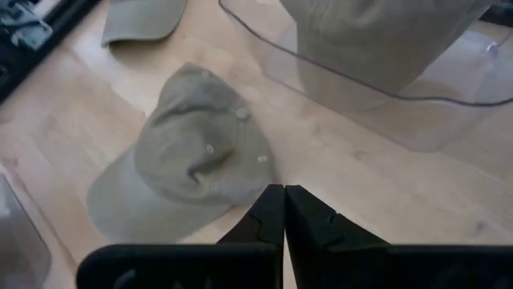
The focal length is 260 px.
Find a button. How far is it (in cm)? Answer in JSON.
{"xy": [243, 111], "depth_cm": 30.5}
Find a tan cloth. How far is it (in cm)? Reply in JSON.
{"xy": [377, 39], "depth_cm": 18.0}
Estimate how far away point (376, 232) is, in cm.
24.0
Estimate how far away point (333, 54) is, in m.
0.21
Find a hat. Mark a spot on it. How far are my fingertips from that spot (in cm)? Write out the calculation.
Where the fingertips would meet: pixel (284, 191), depth ≈ 10.9 cm
Hat: pixel (141, 19), depth ≈ 40.2 cm
Forward = object depth - fingertip depth = 40.2 - 10.9 = 29.3 cm
Right of the fingertips ≈ -19.3 cm
Down from the fingertips ≈ -21.7 cm
Total distance = √(forward² + right² + down²) = √(29.3² + (-19.3)² + (-21.7)²) = 41.3 cm
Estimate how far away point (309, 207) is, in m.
0.08
